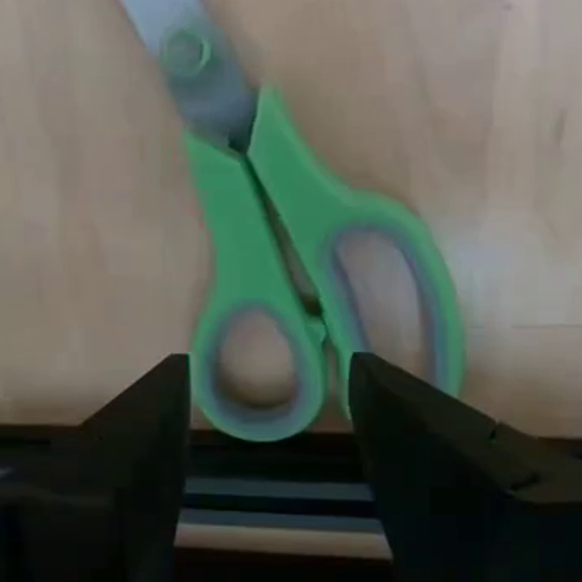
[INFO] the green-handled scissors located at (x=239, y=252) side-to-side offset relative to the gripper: 0.4 cm to the left.
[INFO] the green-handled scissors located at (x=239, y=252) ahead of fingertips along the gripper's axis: 3.6 cm.
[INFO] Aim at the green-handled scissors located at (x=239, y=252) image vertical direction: Up.
